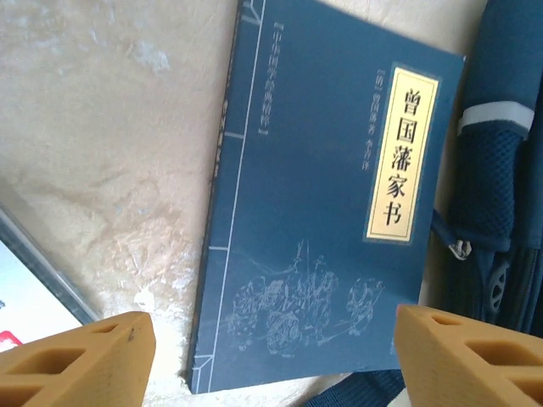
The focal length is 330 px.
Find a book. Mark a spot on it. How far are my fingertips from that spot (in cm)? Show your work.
Where the fingertips would meet: pixel (275, 326), depth ≈ 9.3 cm
Book: pixel (322, 220), depth ≈ 17.0 cm
Forward = object depth - fingertip depth = 17.0 - 9.3 = 7.7 cm
Right of the fingertips ≈ 2.6 cm
Down from the fingertips ≈ -2.6 cm
Total distance = √(forward² + right² + down²) = √(7.7² + 2.6² + (-2.6)²) = 8.5 cm
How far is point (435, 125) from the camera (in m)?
0.196
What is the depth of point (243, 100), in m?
0.143
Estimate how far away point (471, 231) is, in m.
0.195
